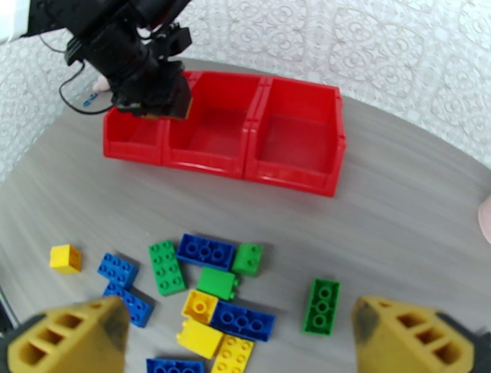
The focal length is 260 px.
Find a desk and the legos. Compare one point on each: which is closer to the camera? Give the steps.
Desk: pixel (398, 203), depth: about 33.4 cm
Legos: pixel (216, 283), depth: about 27.2 cm
Compare the depths: 27.2 < 33.4
Closer: legos
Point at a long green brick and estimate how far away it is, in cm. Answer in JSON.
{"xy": [321, 306], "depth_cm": 25.0}
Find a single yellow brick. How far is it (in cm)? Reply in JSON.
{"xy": [65, 258], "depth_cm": 27.0}
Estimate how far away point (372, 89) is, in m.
0.465
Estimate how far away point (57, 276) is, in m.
0.284
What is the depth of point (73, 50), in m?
0.173
